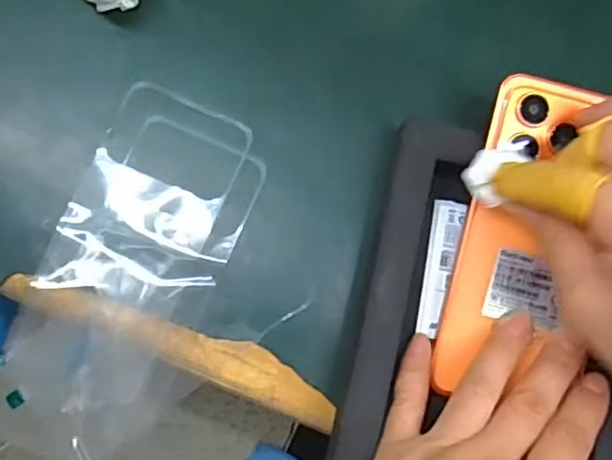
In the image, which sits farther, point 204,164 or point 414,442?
point 204,164

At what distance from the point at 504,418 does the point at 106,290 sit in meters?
0.20

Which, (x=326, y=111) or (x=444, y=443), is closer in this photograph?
(x=444, y=443)

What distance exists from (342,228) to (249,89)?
0.10 metres

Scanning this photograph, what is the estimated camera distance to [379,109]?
353 millimetres

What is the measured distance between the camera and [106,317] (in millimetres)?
332

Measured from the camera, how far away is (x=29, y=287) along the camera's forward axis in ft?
1.09

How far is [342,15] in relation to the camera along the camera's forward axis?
0.37 meters

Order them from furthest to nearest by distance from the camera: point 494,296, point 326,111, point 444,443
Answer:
point 326,111, point 494,296, point 444,443

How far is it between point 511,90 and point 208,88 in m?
0.16

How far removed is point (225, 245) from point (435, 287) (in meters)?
0.11

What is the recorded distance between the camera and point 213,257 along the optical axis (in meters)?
0.34

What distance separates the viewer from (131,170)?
346mm

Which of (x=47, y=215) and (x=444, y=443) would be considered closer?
(x=444, y=443)

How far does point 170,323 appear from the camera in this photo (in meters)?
0.33

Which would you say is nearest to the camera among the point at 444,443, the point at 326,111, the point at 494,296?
the point at 444,443

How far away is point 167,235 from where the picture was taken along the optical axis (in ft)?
1.11

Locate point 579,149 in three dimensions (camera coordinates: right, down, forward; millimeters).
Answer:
(118, -35, 277)

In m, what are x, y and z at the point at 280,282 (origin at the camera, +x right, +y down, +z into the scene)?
(-0.013, 0.027, 0.335)

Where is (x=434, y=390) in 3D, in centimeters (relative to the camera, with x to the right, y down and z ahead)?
(6.2, 7.8, 31.8)

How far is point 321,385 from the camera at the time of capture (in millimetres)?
331

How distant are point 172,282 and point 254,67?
127 millimetres

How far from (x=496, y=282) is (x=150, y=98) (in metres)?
0.21
